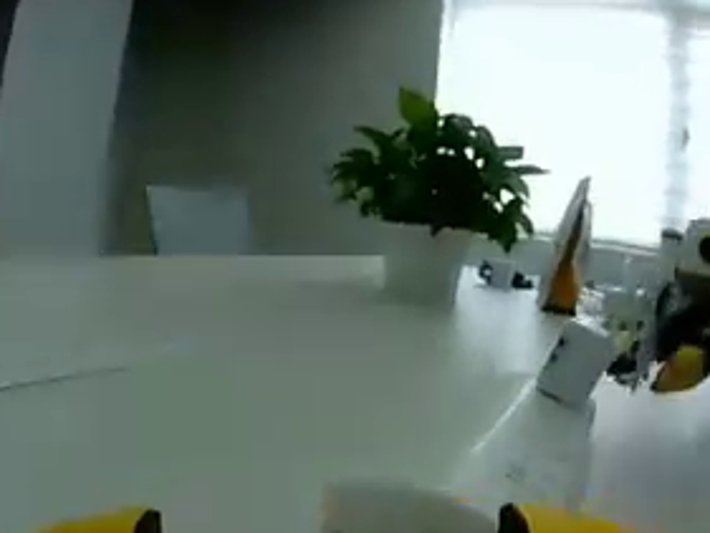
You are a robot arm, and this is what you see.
the potted plant near (440, 178) camera depth	89.3 centimeters
the white desk near (117, 443) camera depth	25.3 centimeters
the white charger near (572, 362) camera depth	30.7 centimeters
the white power strip near (390, 519) camera depth	18.6 centimeters
